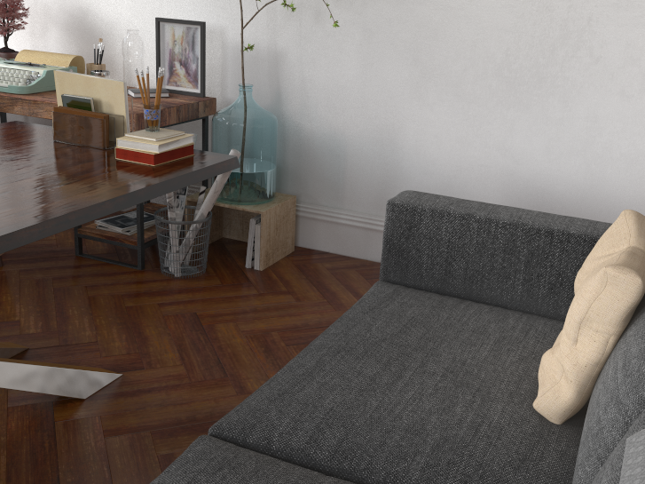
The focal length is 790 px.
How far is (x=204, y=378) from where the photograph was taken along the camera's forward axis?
279 cm

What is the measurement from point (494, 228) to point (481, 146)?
115 cm

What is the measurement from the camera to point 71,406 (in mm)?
2592

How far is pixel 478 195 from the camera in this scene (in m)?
3.70

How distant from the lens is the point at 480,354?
7.18ft

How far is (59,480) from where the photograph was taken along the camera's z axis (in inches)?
87.7

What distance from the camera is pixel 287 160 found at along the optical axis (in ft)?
13.4

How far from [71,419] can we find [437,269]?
4.19ft

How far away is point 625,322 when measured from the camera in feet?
5.74

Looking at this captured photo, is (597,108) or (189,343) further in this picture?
(597,108)

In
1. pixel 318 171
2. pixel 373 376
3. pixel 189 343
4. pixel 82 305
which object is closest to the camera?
pixel 373 376

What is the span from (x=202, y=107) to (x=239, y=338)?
1345 millimetres

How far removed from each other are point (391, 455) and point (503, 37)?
90.5 inches

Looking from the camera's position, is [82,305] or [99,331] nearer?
[99,331]

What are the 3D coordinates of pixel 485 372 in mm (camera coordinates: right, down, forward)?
(437, 349, 2092)

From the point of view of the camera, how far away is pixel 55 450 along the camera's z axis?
2359 mm

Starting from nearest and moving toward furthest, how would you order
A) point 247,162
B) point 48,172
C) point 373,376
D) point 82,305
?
point 373,376 < point 48,172 < point 82,305 < point 247,162

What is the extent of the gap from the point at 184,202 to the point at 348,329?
1.66 metres

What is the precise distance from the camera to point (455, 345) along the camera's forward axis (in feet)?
7.32

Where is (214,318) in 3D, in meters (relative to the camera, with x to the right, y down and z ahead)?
(-0.44, 0.31, 3.27)

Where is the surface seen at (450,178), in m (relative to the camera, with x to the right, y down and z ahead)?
(0.61, -0.31, 3.74)

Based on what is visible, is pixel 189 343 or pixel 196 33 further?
pixel 196 33

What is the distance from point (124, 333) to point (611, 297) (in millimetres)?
1981
